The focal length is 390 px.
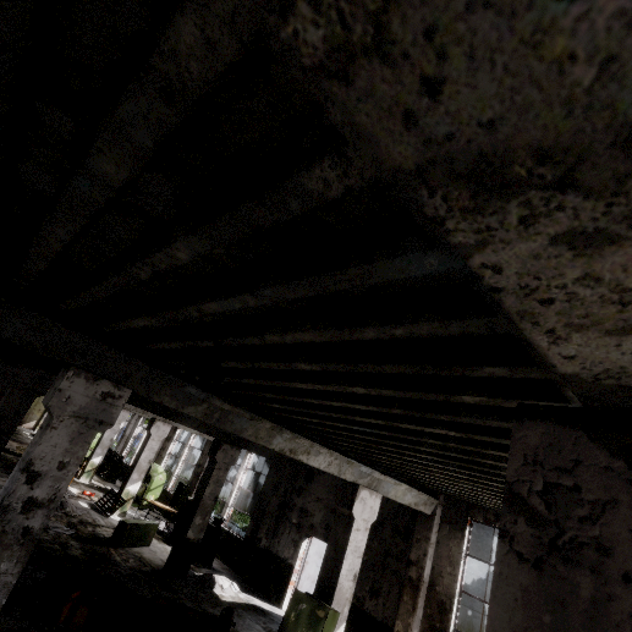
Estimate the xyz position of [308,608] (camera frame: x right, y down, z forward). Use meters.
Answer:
(-0.13, 5.35, 7.20)

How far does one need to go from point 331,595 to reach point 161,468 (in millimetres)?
14925

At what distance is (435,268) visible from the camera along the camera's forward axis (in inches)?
61.5

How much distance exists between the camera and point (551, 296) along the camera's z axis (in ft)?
1.86

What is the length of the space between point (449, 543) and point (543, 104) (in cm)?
1152

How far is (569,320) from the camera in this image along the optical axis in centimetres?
61

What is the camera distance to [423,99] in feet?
1.21

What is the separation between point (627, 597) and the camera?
68cm

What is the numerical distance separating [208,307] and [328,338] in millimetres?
959

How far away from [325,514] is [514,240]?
1389cm

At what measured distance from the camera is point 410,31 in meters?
0.32

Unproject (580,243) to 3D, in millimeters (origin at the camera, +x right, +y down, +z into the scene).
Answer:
(314, -86, 463)

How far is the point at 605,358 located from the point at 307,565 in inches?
574

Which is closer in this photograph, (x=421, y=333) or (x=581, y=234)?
(x=581, y=234)

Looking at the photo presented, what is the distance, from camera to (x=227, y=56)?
40.8 inches

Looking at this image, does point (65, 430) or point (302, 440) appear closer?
point (65, 430)

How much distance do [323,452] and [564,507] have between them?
24.1 ft

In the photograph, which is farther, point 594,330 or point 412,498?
point 412,498

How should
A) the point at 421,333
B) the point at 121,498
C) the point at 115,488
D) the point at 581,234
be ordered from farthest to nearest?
the point at 115,488
the point at 121,498
the point at 421,333
the point at 581,234

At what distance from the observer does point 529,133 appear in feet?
1.20

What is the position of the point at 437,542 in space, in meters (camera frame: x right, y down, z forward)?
(3.08, 5.76, 9.97)

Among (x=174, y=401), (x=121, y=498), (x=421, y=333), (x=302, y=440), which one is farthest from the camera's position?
(x=121, y=498)

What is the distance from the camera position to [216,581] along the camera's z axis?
11961mm
